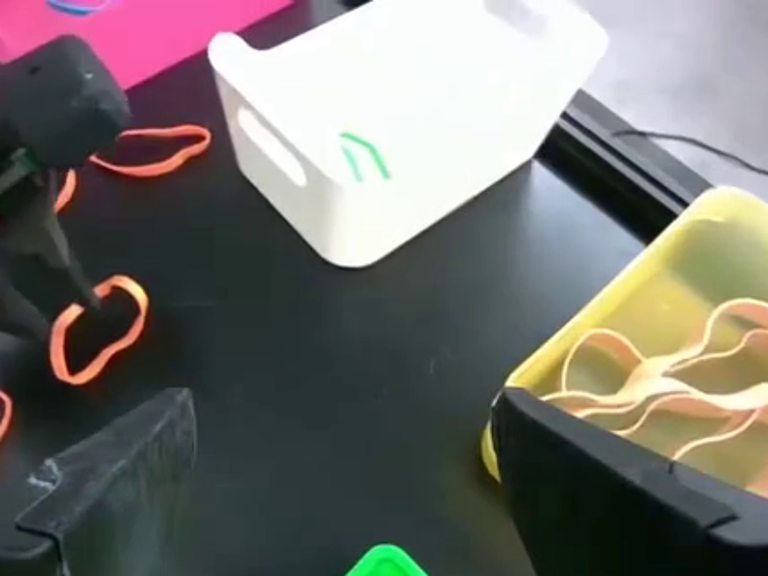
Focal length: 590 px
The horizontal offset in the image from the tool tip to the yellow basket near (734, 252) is 8.5 in to the right.
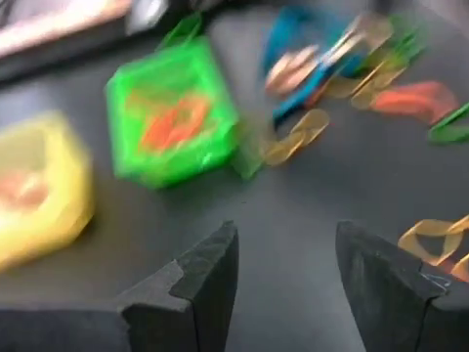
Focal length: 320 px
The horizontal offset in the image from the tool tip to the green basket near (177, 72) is 4.5 in to the left.
